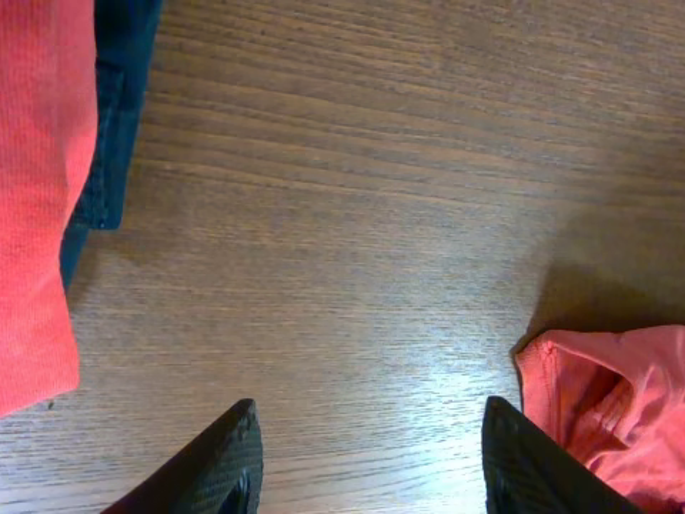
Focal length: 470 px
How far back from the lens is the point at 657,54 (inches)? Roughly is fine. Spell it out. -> eight inches
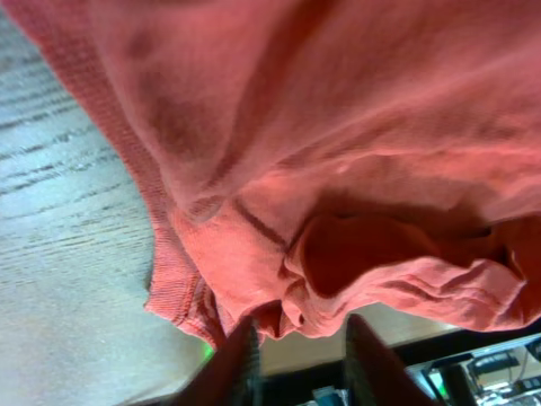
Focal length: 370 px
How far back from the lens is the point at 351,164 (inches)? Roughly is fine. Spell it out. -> four inches
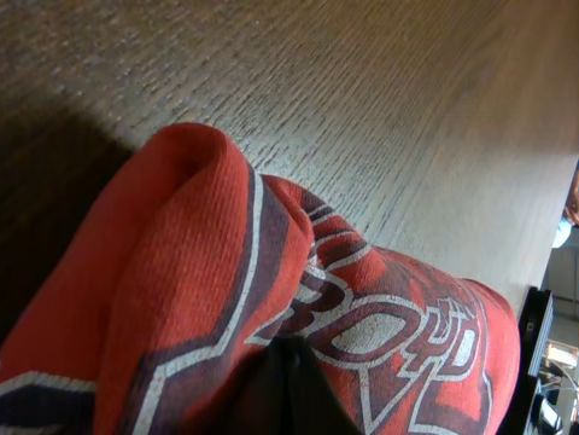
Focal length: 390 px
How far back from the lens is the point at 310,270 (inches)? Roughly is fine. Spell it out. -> three inches
